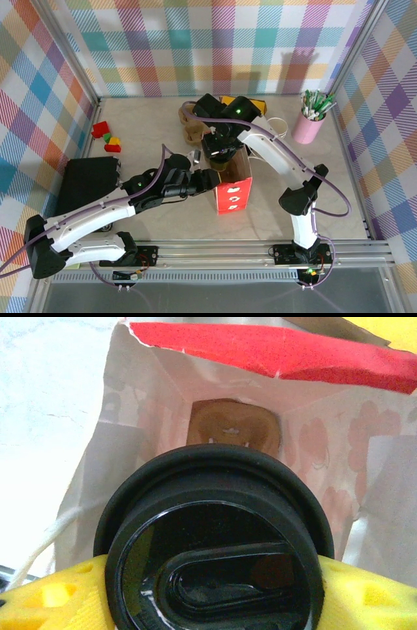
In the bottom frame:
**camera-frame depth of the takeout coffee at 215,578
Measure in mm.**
82 millimetres

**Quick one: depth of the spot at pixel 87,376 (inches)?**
12.9 inches

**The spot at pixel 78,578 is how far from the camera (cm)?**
7.4 centimetres

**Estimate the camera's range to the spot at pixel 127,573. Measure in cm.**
7.8 centimetres

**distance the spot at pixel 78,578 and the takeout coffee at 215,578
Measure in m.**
0.041 metres

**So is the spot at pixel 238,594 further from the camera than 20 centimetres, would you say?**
No

